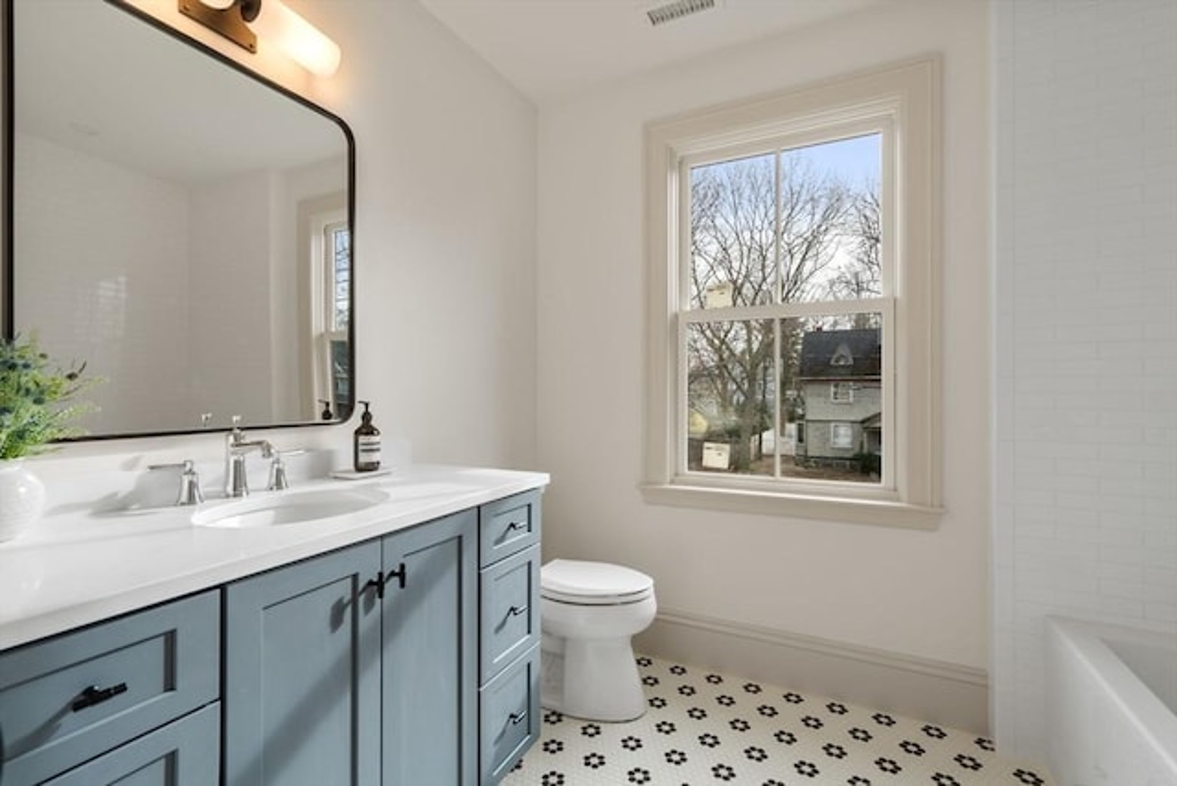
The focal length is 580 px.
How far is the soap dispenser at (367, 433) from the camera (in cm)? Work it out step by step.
Endpoints: (366, 402), (366, 472)
Physical span ≈ 21.5 cm
Span in the image = 472 - 402 = 70 px
Depth = focal length * physical span / span in the image = 580 * 21.5 / 70 = 178.1 cm
